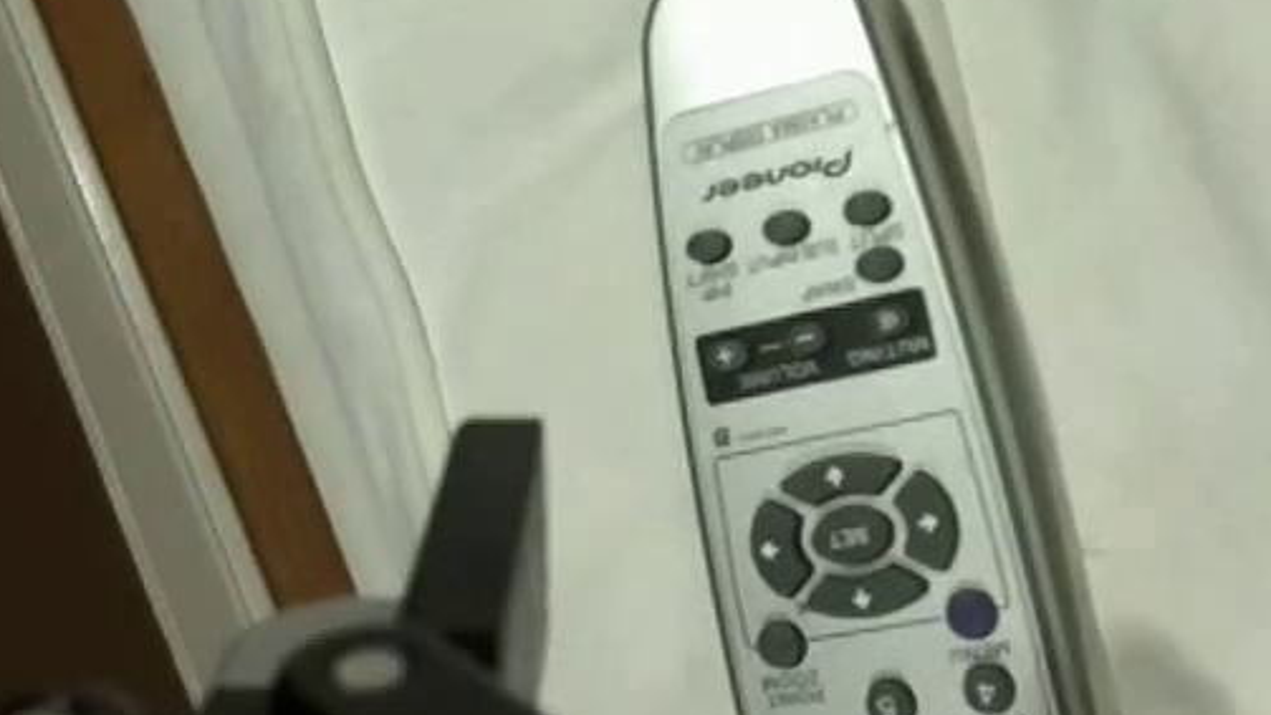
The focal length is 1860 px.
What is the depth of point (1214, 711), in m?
0.28
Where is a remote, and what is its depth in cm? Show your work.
Pixel: (900, 622)
Edge pixels: (692, 457), (1001, 392)
Apparent size = sqrt((1001 - 692)^2 + (457 - 392)^2) = 316 px
Physical size: about 4.6 cm
Distance from the camera = focal length * physical size / apparent size = 1860 * 4.6 / 316 = 27.1 cm
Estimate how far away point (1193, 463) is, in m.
0.28
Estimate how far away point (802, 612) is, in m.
0.27
